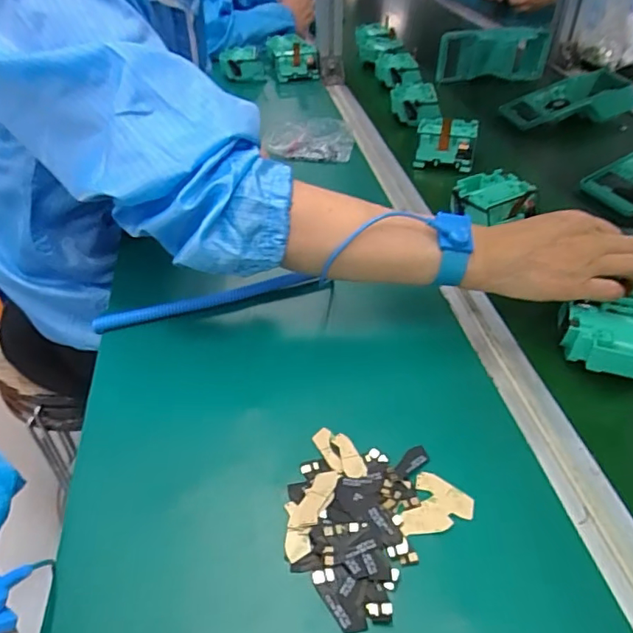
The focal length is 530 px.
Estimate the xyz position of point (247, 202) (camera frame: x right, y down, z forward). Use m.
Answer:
(-0.049, -0.080, 0.370)

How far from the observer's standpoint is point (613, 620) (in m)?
0.273

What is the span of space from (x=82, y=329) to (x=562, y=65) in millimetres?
1054

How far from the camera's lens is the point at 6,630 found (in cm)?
22.3

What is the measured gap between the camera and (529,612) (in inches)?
10.84

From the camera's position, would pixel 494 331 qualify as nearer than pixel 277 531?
No

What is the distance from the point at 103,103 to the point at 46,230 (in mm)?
194

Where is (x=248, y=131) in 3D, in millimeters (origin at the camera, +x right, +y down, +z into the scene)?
(-50, -137, 389)

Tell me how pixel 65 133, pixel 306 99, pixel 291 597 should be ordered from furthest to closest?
pixel 306 99 → pixel 65 133 → pixel 291 597

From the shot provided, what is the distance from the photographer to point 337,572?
289 mm

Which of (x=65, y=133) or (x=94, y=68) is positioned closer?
(x=94, y=68)

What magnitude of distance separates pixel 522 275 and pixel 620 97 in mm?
588

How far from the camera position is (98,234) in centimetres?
56.1

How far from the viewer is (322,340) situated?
45.6cm

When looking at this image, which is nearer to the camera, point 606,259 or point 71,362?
point 606,259

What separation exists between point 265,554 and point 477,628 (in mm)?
118

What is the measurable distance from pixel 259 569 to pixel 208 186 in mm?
245

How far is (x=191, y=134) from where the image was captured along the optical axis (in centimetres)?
37.0

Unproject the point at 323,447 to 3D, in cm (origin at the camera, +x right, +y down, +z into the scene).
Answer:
(0.4, 8.8, 35.3)

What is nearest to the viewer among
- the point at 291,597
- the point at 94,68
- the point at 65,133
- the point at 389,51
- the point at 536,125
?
the point at 291,597

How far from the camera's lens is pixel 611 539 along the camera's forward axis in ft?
1.004

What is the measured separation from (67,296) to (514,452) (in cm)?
47.1

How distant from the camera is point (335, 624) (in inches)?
10.77
